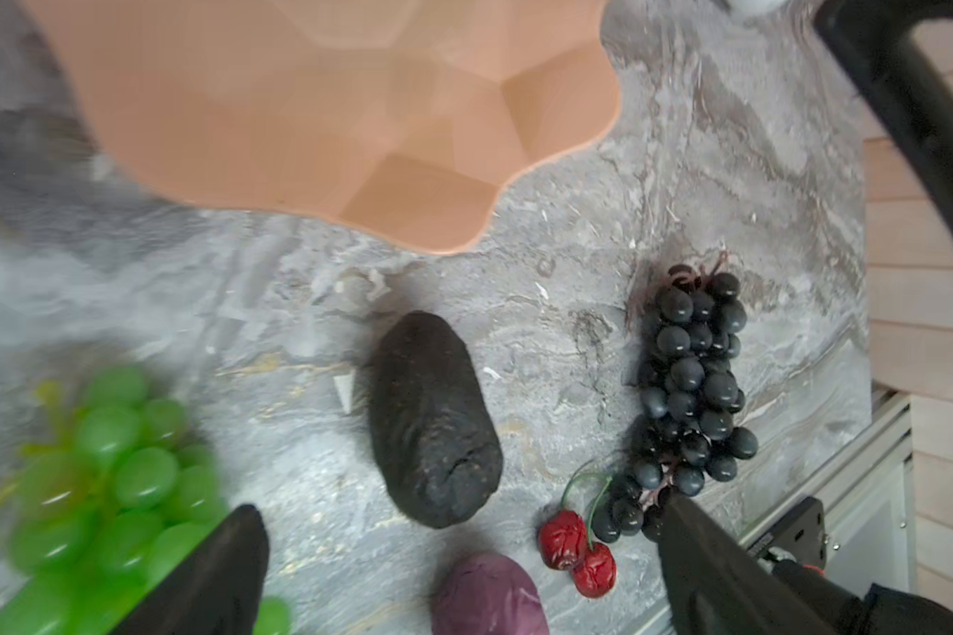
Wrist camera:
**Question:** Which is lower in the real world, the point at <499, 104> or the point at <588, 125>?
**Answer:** point at <499, 104>

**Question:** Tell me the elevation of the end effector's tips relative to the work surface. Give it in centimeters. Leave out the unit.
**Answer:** 14.0

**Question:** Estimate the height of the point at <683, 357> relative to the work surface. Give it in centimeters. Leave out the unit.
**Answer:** 3.8

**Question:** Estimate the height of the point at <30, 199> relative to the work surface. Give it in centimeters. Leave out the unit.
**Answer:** 0.0

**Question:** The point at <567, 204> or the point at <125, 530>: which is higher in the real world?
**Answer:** point at <125, 530>

